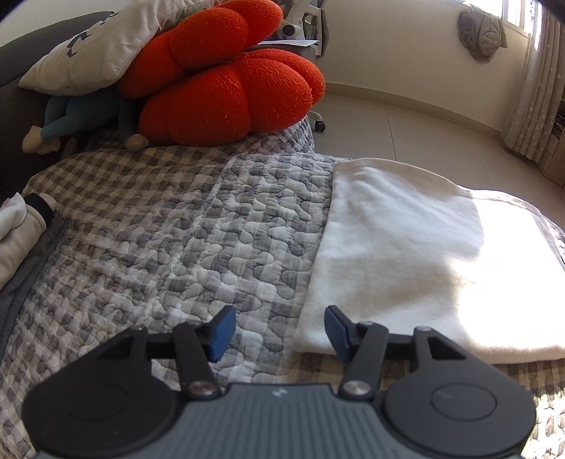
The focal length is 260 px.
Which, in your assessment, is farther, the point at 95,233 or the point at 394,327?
the point at 95,233

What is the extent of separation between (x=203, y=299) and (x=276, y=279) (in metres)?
0.064

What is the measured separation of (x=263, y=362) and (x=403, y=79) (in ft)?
7.301

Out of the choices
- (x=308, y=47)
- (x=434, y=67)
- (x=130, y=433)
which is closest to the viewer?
(x=130, y=433)

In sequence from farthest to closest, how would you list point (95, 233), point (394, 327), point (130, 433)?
1. point (95, 233)
2. point (394, 327)
3. point (130, 433)

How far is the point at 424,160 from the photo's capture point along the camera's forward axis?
3.924 feet

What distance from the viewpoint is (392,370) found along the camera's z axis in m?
0.156

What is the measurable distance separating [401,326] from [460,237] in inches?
5.34

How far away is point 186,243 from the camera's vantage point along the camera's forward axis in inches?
9.97

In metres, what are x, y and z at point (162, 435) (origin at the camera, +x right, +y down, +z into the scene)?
(-0.025, 0.041, 0.043)

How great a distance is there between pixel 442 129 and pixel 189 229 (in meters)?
1.982

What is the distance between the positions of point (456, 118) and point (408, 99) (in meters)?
0.443

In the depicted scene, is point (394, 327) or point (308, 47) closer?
point (394, 327)

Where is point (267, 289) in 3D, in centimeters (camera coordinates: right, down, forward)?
(-0.9, 3.4, 21.8)

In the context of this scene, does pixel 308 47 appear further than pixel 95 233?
Yes

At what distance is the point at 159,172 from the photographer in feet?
1.133

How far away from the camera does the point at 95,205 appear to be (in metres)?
0.321

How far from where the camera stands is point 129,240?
27.1 cm

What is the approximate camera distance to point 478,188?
1.054m

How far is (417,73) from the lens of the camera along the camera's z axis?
1.504 m

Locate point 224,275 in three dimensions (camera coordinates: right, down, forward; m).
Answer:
(-0.047, 0.023, 0.224)

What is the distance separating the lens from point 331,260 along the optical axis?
0.211 m

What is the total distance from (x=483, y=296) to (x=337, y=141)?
1.265 meters
